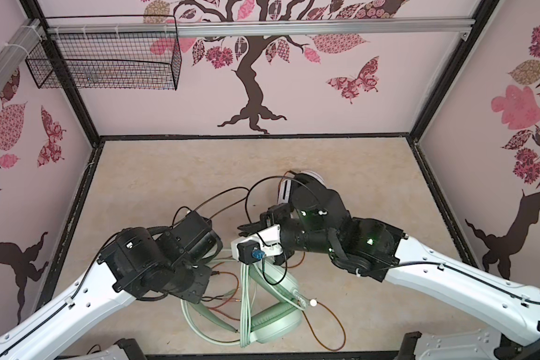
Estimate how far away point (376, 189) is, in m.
1.085
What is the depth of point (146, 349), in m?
0.795
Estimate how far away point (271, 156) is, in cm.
118.5
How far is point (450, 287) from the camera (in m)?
0.448
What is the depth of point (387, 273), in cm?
48.9
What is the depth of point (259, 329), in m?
0.597
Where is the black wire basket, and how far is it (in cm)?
(97, 46), 94.5 cm
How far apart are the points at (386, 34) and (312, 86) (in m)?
0.262
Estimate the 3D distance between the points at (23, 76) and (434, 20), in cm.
110.4
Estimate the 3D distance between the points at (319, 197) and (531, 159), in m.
0.627
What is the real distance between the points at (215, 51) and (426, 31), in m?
0.630
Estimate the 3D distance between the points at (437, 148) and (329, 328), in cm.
75.9
